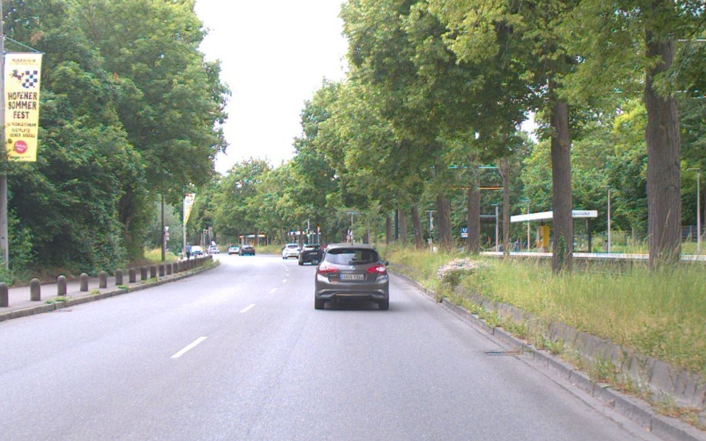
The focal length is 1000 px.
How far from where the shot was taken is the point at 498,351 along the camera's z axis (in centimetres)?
1488

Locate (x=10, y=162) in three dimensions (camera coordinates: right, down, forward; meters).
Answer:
(-11.74, -1.89, 34.28)

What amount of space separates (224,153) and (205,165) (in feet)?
9.39

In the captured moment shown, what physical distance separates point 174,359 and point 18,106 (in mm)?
23424

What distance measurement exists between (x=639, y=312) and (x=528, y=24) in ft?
37.4

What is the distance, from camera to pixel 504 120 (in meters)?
24.4

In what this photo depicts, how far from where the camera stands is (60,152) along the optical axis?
125ft

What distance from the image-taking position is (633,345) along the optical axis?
35.6ft

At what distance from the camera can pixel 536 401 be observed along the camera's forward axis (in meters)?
10.0

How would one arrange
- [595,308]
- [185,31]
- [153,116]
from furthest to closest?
[185,31], [153,116], [595,308]

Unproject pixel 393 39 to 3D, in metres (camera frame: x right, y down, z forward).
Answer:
(0.90, -3.79, 21.98)

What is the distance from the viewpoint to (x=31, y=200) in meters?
36.5

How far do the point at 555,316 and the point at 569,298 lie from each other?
2.74 feet

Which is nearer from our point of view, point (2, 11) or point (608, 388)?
point (608, 388)

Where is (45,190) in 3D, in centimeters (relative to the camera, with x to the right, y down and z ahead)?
(-1124, -106, 3659)

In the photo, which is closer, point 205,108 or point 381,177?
point 381,177

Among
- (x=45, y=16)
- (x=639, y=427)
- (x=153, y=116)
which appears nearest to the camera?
(x=639, y=427)

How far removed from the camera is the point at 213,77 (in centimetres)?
6301

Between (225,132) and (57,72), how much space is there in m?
20.5

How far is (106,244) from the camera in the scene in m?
46.7

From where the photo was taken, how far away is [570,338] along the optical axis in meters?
13.3

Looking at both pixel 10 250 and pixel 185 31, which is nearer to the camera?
pixel 10 250

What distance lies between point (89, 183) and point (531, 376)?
99.5 feet
